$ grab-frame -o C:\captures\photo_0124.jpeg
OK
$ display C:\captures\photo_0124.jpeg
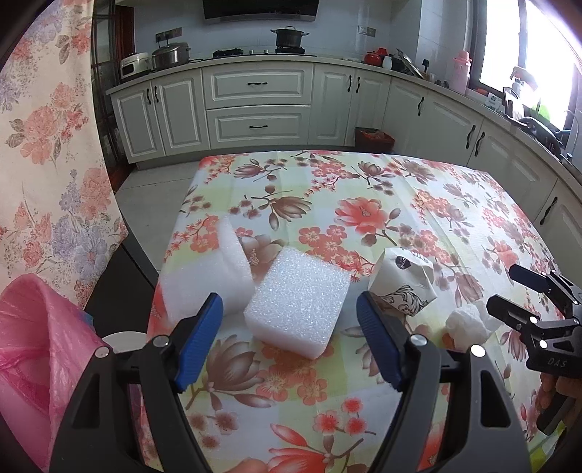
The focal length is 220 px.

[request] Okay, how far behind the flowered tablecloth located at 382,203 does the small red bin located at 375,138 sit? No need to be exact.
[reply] 104 centimetres.
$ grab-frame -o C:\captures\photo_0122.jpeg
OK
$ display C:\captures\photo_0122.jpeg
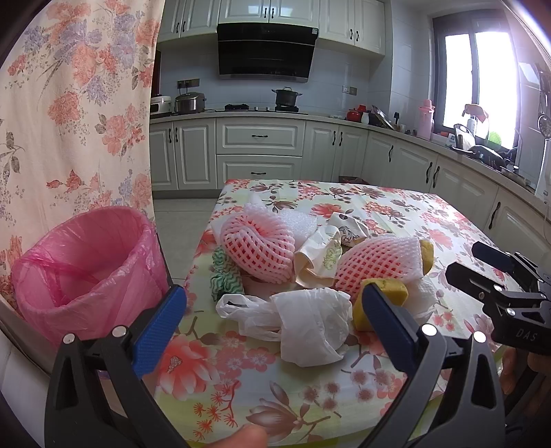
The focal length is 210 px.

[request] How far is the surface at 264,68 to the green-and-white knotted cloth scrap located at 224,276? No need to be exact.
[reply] 216 centimetres.
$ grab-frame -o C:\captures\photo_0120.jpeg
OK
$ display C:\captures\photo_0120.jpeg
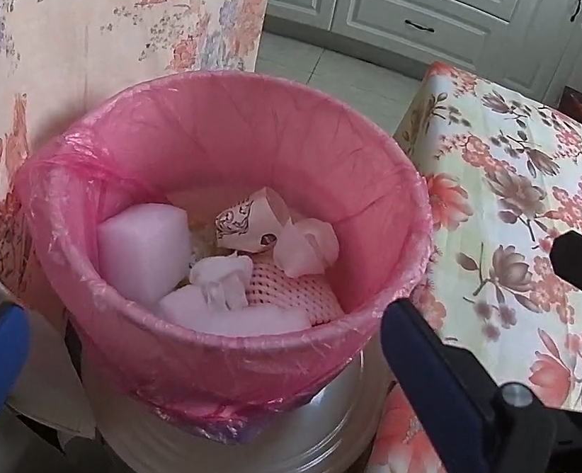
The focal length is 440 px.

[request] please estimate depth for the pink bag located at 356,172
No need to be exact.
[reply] 34 centimetres.
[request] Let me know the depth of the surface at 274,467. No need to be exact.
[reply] 35 centimetres.
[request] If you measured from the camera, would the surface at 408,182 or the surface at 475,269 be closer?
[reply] The surface at 408,182.
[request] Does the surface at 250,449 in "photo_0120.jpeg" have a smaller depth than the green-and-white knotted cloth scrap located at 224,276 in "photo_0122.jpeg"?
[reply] Nope.
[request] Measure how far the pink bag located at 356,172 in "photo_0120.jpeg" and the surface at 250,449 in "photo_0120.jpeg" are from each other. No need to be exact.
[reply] 25 centimetres.
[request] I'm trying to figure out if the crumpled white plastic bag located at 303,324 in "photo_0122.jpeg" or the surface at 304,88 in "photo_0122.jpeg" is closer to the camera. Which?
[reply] The crumpled white plastic bag located at 303,324 in "photo_0122.jpeg".
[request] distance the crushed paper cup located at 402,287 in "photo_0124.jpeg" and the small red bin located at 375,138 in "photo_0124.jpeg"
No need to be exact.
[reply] 147 centimetres.
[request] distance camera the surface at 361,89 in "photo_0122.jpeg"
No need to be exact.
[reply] 189 centimetres.
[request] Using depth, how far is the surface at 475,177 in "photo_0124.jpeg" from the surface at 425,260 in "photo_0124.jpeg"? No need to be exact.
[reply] 47 centimetres.
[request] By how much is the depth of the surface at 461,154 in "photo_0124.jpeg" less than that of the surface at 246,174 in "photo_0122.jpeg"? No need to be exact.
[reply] 101 centimetres.
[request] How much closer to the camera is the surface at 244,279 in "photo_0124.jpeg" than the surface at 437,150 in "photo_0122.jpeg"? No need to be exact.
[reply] 68 centimetres.
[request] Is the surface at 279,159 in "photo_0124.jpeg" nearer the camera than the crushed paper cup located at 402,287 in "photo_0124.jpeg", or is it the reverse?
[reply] The crushed paper cup located at 402,287 in "photo_0124.jpeg".
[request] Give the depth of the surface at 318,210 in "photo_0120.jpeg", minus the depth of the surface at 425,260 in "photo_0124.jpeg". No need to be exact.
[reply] 20 centimetres.
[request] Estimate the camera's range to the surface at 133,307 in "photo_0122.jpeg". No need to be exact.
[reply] 19 centimetres.
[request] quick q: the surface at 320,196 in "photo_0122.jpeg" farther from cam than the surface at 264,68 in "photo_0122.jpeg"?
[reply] Nope.
